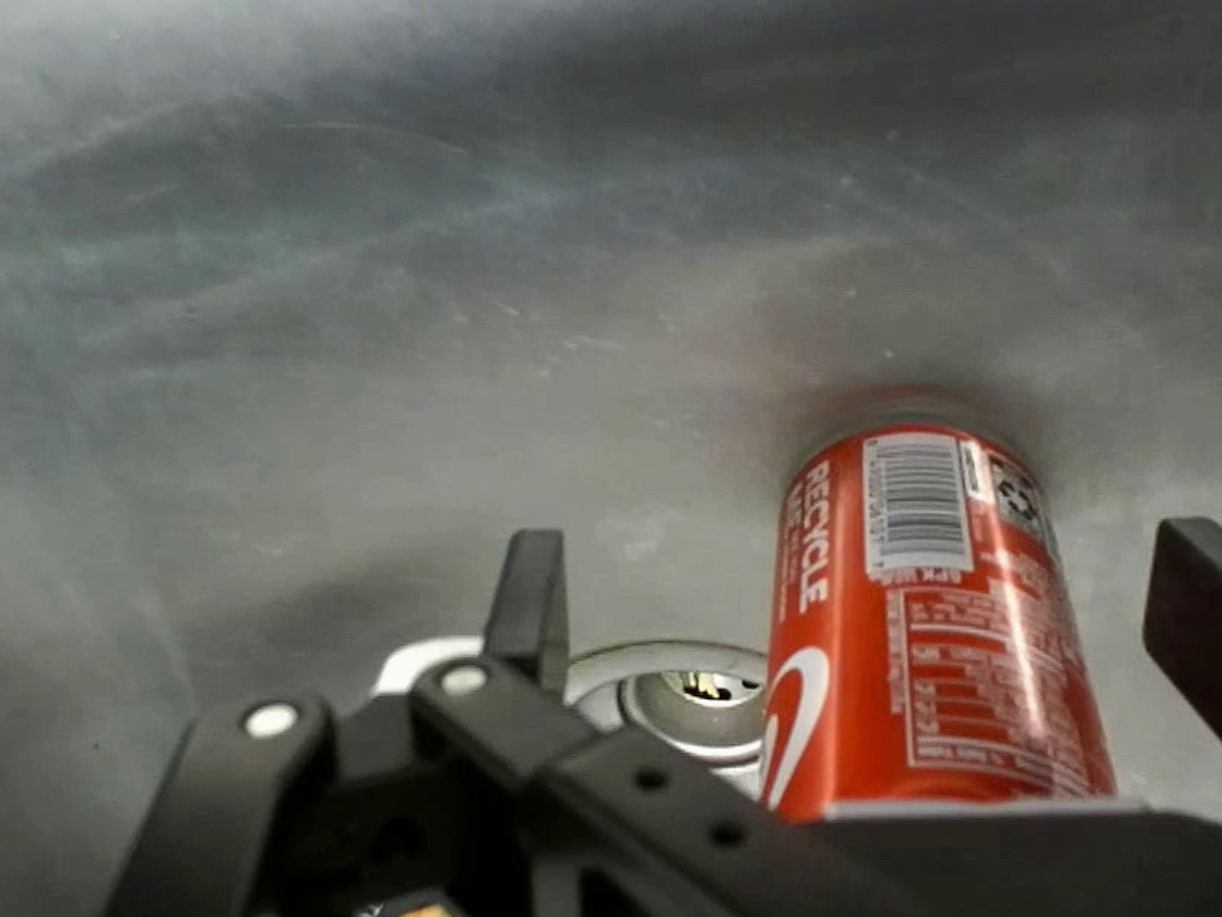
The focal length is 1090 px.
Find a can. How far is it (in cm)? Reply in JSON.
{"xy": [930, 691], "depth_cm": 16.7}
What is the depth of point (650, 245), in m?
0.208
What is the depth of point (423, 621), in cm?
27.5
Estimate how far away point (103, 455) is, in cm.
24.9
